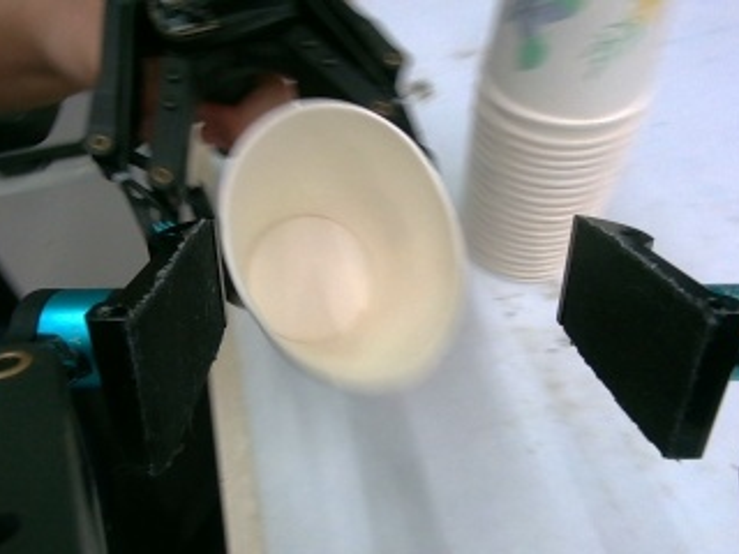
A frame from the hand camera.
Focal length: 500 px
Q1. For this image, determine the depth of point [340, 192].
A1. The camera is 0.167 m from point [340, 192].

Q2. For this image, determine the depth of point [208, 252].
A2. The camera is 0.107 m from point [208, 252].

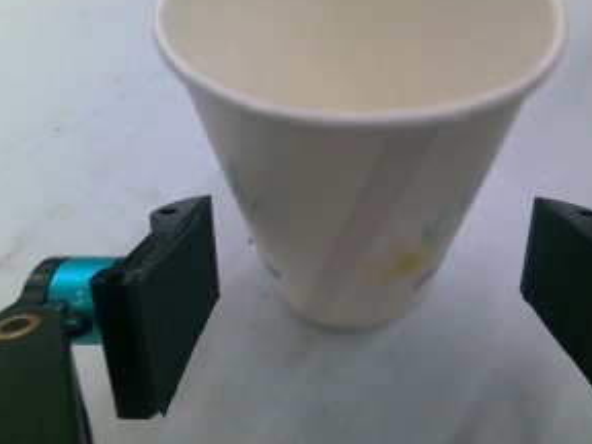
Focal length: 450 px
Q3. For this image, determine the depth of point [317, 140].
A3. The camera is 0.066 m from point [317, 140].

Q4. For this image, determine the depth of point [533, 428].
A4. The camera is 0.104 m from point [533, 428].

